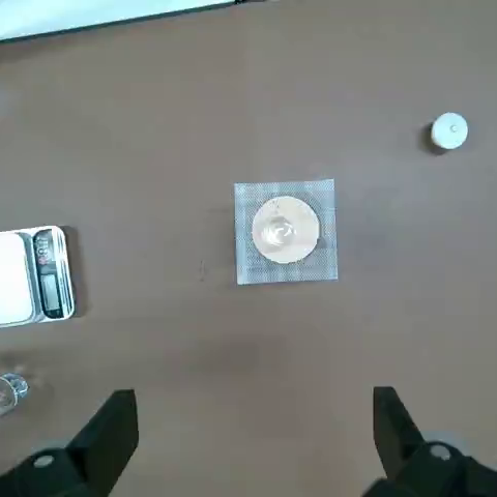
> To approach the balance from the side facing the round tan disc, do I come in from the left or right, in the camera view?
right
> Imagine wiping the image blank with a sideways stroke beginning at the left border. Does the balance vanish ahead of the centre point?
yes
